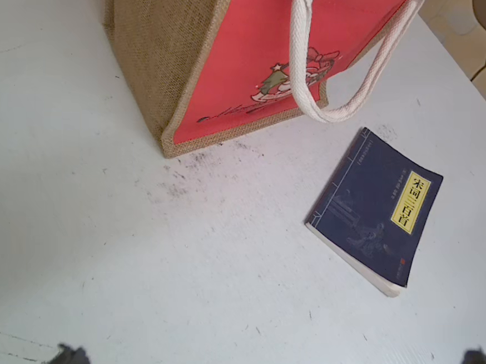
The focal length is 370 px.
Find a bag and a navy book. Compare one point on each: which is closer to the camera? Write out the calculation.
Bag: pixel (232, 25), depth ≈ 28.5 cm
Navy book: pixel (373, 208), depth ≈ 47.2 cm
Comparison: 28.5 < 47.2
Closer to the camera: bag
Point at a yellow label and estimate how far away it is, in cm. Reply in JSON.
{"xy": [406, 210], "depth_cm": 48.8}
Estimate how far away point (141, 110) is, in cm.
42.4
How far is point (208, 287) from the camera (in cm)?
36.9
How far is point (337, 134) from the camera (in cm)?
52.2
